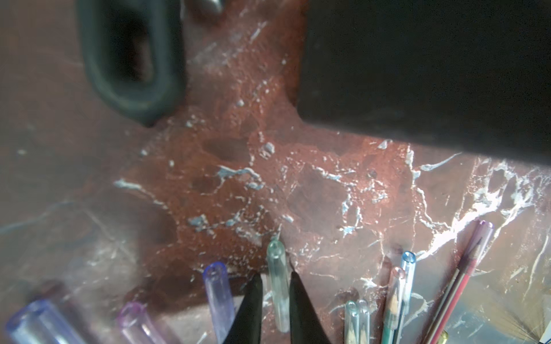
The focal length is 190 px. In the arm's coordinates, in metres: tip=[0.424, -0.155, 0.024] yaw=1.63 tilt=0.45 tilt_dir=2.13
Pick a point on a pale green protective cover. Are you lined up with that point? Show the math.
Pale green protective cover: pixel (277, 286)
Where the gripper would land: (274, 279)
Offset right in the picture: about 0.002 m
Offset up in the picture: about -0.005 m
Picture right, in the arm's axes = (cos(yaw), sin(yaw)) = (cos(1.63), sin(1.63)) = (-0.059, 0.998)
Picture up, in the arm's axes = (-sin(yaw), cos(yaw)) = (-0.998, -0.059)
Move = offset right * picture right + offset up * picture up = 0.002 * (-0.059, 0.998) + (-0.005) * (-0.998, -0.059) = (0.005, 0.002) m
New position = tip + move = (0.424, -0.155) + (0.005, 0.002) = (0.429, -0.153) m
Length of the move = sqrt(0.005^2 + 0.002^2) = 0.005 m
Lined up (within 0.02 m)? 0.005 < 0.02, so yes
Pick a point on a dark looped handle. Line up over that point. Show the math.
Dark looped handle: pixel (131, 59)
Where the gripper would land: (274, 279)
Offset right in the picture: about -0.045 m
Offset up in the picture: about 0.089 m
Picture right, in the arm's axes = (cos(yaw), sin(yaw)) = (cos(1.63), sin(1.63)) = (-0.059, 0.998)
Picture up, in the arm's axes = (-sin(yaw), cos(yaw)) = (-0.998, -0.059)
Move = offset right * picture right + offset up * picture up = -0.045 * (-0.059, 0.998) + 0.089 * (-0.998, -0.059) = (-0.086, -0.050) m
New position = tip + move = (0.424, -0.155) + (-0.086, -0.050) = (0.338, -0.205) m
Length of the move = sqrt((-0.086)^2 + (-0.050)^2) = 0.099 m
Lined up before the move (within 0.02 m)? 0.099 >= 0.02, so no
